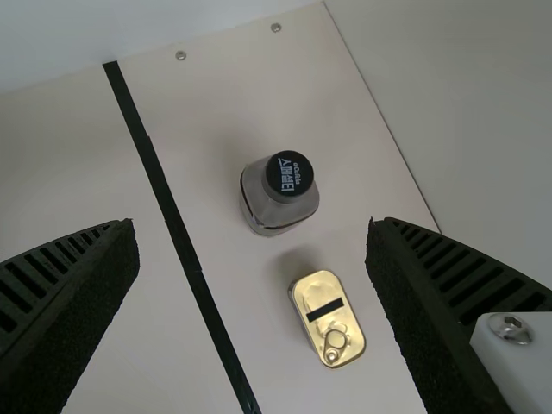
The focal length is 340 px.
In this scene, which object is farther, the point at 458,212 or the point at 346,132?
the point at 346,132

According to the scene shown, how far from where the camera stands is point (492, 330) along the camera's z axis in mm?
61

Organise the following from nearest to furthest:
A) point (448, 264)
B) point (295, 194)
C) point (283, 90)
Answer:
1. point (448, 264)
2. point (295, 194)
3. point (283, 90)

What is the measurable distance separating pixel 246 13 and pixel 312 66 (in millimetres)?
114

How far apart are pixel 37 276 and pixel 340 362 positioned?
0.332 m

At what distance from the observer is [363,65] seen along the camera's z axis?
46.5cm

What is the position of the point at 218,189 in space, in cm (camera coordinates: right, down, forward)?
(-7.2, -2.1, 42.0)

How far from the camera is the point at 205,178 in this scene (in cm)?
42.0

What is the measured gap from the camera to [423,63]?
0.366 meters

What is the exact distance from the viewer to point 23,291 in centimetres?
7.6

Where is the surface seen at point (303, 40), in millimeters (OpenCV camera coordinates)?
(37, -235, 477)

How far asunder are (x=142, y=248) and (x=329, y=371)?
0.858 ft

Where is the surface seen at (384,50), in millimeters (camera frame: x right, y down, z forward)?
(133, -192, 415)

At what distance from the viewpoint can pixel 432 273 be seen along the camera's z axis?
8.4 centimetres

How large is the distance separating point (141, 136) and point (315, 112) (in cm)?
22.6

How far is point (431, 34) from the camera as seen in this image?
34.2 centimetres

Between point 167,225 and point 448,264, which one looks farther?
point 167,225

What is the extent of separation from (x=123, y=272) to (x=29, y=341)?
0.041m

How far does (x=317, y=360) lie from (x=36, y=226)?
0.359 metres

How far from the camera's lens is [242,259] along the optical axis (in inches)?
16.02

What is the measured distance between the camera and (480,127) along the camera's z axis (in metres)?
0.330

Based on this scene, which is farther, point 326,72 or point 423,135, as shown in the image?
point 326,72

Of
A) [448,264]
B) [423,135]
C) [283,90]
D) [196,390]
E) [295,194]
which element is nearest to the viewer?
[448,264]
